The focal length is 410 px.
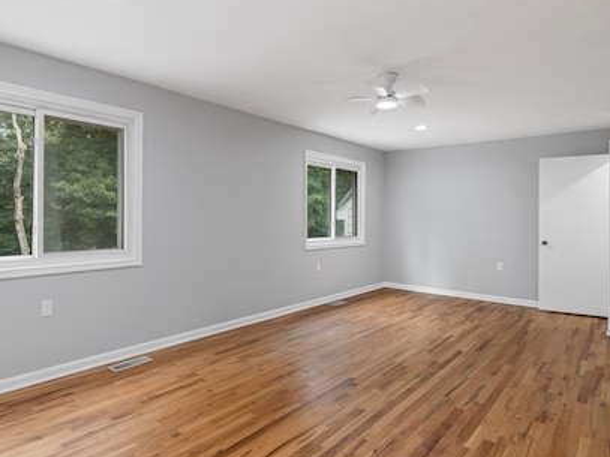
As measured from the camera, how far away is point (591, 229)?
18.9ft

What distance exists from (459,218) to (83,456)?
245 inches

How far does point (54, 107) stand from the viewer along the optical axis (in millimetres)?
3100

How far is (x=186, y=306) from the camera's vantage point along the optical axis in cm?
412

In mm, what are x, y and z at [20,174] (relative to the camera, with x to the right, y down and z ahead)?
(-2200, -417, 2977)

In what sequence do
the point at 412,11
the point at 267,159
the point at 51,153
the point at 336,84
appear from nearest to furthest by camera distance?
the point at 412,11, the point at 51,153, the point at 336,84, the point at 267,159

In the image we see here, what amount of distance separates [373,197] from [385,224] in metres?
0.60

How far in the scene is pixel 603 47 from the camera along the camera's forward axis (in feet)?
10.4

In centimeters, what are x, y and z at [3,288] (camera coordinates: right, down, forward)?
(-217, 43, 278)

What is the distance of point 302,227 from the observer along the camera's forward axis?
226 inches

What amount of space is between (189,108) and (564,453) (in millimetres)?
3928

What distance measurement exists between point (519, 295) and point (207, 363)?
16.2 ft

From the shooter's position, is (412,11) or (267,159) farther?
(267,159)

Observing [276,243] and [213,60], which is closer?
[213,60]

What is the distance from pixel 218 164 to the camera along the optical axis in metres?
4.44

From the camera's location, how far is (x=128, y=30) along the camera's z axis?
2.61m

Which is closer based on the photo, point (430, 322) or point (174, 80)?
point (174, 80)

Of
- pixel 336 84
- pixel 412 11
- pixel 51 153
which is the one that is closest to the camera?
pixel 412 11

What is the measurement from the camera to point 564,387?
338cm

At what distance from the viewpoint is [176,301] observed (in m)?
4.01

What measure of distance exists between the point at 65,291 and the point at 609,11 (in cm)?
414

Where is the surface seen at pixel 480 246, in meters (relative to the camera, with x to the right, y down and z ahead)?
(2.69, 0.27, 6.79)

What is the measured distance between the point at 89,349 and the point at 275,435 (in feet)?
6.01
